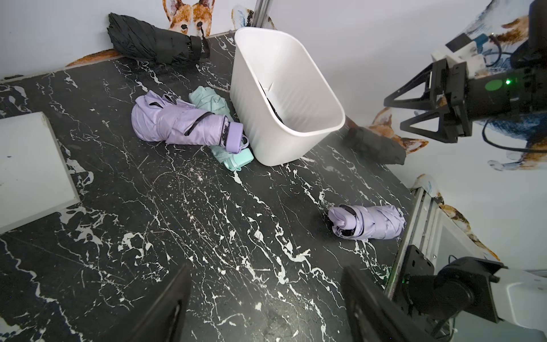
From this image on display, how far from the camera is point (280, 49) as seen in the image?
419mm

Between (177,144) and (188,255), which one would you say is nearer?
(188,255)

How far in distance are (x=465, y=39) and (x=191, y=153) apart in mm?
496

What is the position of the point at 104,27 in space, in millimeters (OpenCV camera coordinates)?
(-308, -248, 362)

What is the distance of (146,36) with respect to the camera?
1.203ft

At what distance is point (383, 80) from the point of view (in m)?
0.511

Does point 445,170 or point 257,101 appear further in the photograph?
point 445,170

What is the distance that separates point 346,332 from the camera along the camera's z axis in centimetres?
32.3

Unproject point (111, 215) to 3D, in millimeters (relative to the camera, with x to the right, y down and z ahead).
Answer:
(-226, 67, 277)

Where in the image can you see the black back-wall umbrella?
(148, 41)

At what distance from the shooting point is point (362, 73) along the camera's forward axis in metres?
0.536

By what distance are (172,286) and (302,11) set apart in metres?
0.688

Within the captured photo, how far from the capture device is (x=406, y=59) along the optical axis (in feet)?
1.503

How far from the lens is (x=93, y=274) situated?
0.244 metres

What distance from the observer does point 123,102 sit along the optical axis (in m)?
0.357

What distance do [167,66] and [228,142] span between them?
248 mm

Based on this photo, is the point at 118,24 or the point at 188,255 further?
the point at 118,24

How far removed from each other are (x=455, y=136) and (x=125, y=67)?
1.990 feet
